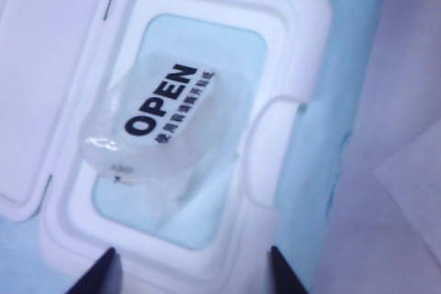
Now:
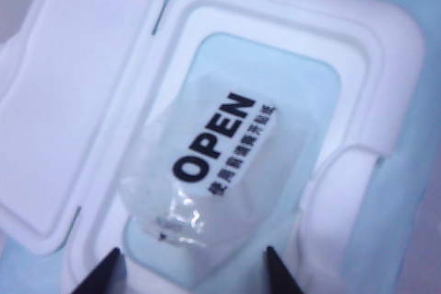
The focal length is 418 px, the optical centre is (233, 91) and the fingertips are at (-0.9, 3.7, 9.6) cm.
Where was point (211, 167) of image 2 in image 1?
[158, 123]
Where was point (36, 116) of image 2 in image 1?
[6, 103]
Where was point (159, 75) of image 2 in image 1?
[112, 54]
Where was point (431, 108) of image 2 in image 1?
[344, 62]
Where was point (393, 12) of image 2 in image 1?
out of view
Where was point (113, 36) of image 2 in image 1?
[70, 25]
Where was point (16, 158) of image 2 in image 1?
out of view
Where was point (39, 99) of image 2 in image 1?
[8, 87]
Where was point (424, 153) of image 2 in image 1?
[342, 100]
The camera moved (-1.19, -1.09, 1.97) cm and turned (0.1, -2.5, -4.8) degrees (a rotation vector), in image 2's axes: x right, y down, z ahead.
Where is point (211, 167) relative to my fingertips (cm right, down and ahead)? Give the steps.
Match in image 1: (158, 123)
Lens distortion: small
With the camera's turn undone = (158, 123) rotated by (-0.1, 2.5, 4.8) degrees = (174, 118)
Parallax in y = 118 − 167 = -49 px
Pixels from centre = 118 − 91 = 27 px
Depth = (focal length × move down − pixels from centre × move ahead) / parallax = (418 × (-1.09) − 27 × 1.97) / (-49) = (-455.62 − 53.19) / (-49) = -508.81 / (-49) = 10.4 cm
Right of the camera = (x − centre x) × depth / focal length = (211 − 233) × 10.4 / 418 = -0.5 cm
Down from the camera = (y − centre y) × depth / focal length = (167 − 91) × 10.4 / 418 = 1.9 cm
Offset = (right, down, depth) − fingertips = (-0.5, 1.9, 10.4) − (-0.9, 3.7, 9.6) = (0.4, -1.8, 0.8) cm
Between the fingers? no
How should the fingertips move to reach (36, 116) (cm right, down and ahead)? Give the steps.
Match in image 1: (6, 103)
Lens distortion: small
With the camera's turn undone = (6, 103) rotated by (-0.1, 2.5, 4.8) degrees = (29, 86)
Parallax in y = 86 − 116 = -30 px
Pixels from centre = 86 − 91 = -5 px
Depth = (focal length × move down − pixels from centre × move ahead) / parallax = (418 × (-1.09) − (-5) × 1.97) / (-30) = (-455.62 − (-9.85)) / (-30) = -445.77 / (-30) = 14.9 cm
Right of the camera = (x − centre x) × depth / focal length = (36 − 233) × 14.9 / 418 = -7.0 cm
Down from the camera = (y − centre y) × depth / focal length = (116 − 91) × 14.9 / 418 = 0.9 cm
Offset = (right, down, depth) − fingertips = (-7.0, 0.9, 14.9) − (-0.9, 3.7, 9.6) = (-6.1, -2.8, 5.3) cm
Between the fingers? no
